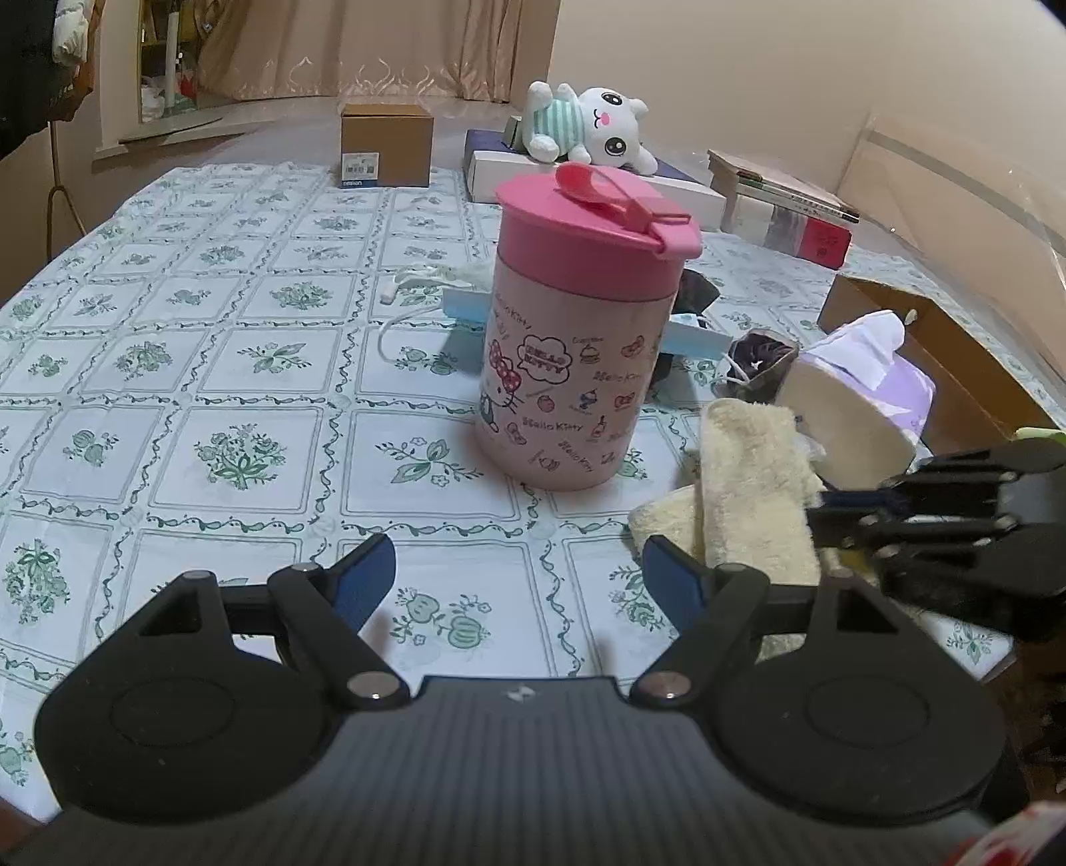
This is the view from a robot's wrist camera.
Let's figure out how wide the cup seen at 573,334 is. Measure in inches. The real-world width of the cup seen at 573,334 is close to 3 in.
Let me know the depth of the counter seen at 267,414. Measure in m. The estimated depth of the counter seen at 267,414 from the camera is 0.25 m.
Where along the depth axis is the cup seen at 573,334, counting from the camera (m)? The depth of the cup seen at 573,334 is 0.20 m.
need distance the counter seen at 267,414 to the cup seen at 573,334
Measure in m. distance from the counter seen at 267,414 to the cup seen at 573,334 is roughly 0.17 m
